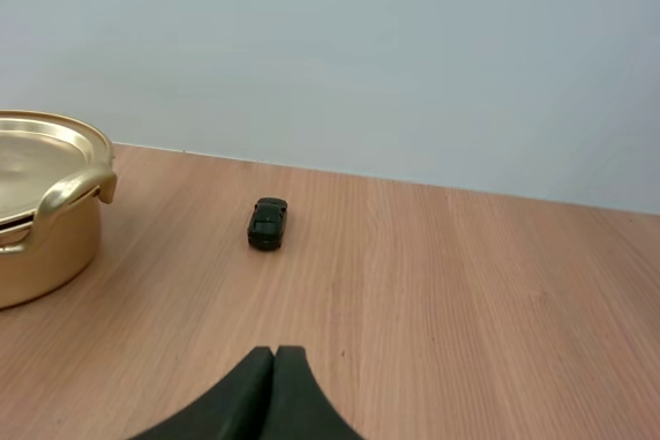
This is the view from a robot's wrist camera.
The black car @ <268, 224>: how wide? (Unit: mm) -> about 28 mm
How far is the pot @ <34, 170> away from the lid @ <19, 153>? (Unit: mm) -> about 26 mm
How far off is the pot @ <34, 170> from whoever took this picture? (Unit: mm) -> about 286 mm
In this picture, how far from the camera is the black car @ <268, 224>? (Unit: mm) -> about 356 mm
